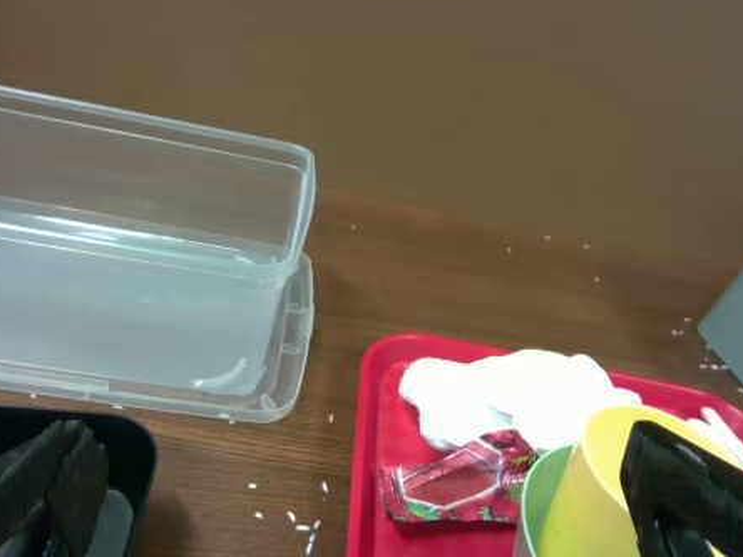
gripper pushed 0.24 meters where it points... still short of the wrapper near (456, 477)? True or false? False
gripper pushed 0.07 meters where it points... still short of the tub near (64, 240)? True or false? True
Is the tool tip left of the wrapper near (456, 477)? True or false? True
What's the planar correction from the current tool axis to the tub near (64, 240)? Left by 13.6 centimeters and down by 2.9 centimeters
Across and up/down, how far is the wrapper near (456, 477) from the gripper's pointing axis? Right by 5.0 centimeters and down by 16.1 centimeters
